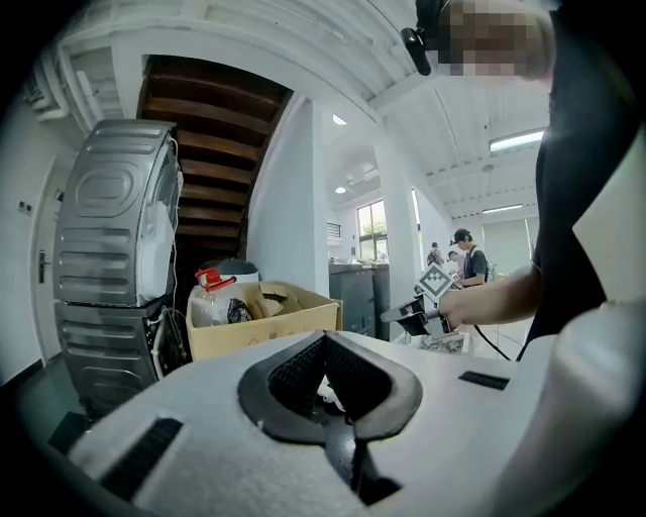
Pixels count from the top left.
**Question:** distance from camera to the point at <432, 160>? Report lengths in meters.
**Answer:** 1.945 m

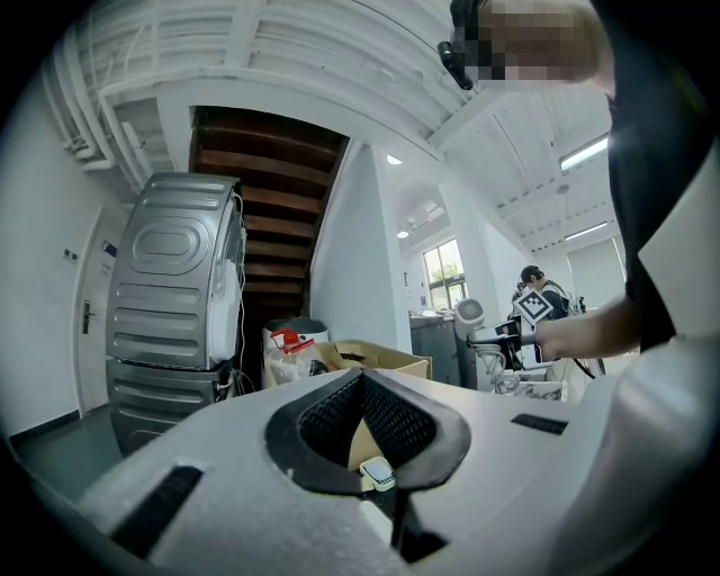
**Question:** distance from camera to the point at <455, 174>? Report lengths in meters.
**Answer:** 1.387 m

